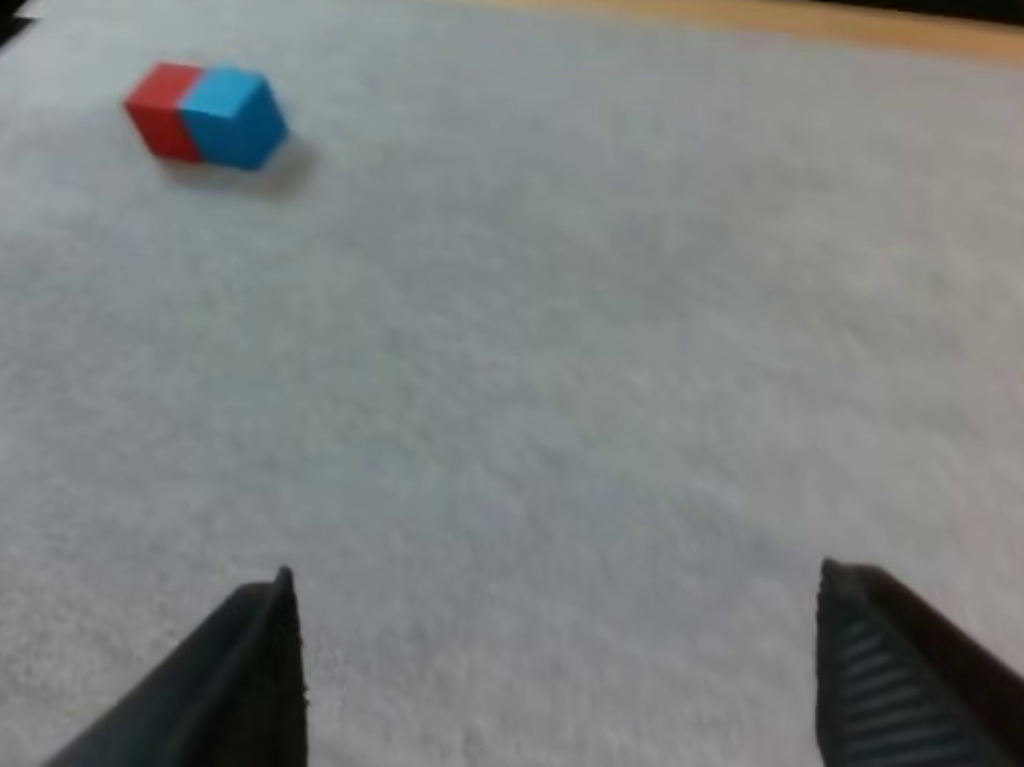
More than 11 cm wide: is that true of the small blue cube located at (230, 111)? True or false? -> False
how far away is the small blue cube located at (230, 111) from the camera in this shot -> 25.5 in
